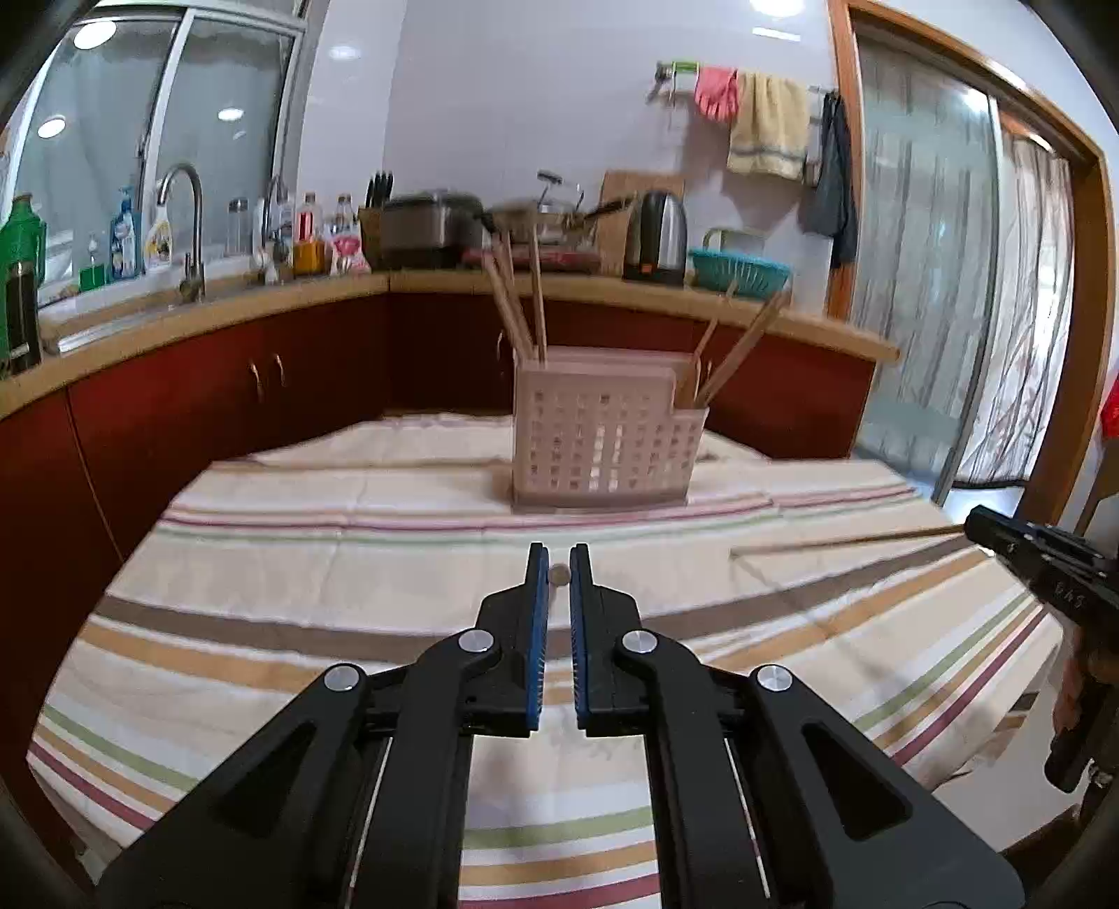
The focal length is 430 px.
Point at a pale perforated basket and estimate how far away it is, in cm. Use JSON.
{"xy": [600, 431], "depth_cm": 38.1}
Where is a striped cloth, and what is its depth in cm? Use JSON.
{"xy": [363, 544], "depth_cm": 34.2}
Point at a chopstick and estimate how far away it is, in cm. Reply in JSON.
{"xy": [771, 310], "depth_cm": 35.4}
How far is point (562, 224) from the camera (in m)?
0.967
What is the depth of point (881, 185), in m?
1.018
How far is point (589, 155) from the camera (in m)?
1.158
